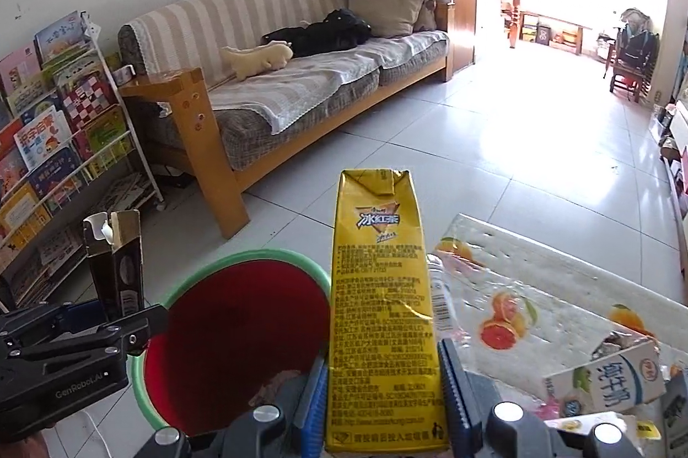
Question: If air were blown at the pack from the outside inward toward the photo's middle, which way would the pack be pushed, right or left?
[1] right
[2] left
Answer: 1

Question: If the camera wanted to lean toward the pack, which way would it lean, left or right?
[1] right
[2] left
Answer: 2

